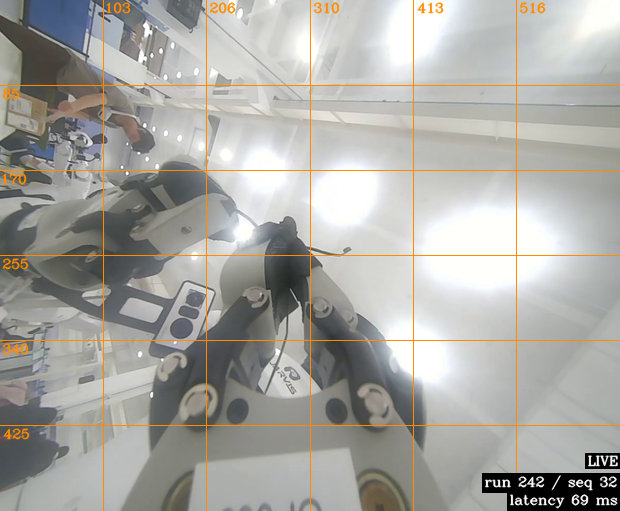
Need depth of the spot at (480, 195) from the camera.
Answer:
2.25 m.
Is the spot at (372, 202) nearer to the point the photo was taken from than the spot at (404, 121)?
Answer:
No
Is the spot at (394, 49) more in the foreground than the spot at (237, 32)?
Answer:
No
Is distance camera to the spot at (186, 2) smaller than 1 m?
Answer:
No
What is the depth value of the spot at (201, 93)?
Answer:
It's 4.97 m away.
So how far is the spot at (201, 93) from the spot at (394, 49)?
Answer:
Somewhere around 4.32 m.
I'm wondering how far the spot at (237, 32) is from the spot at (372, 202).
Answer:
Looks like 2.44 m.
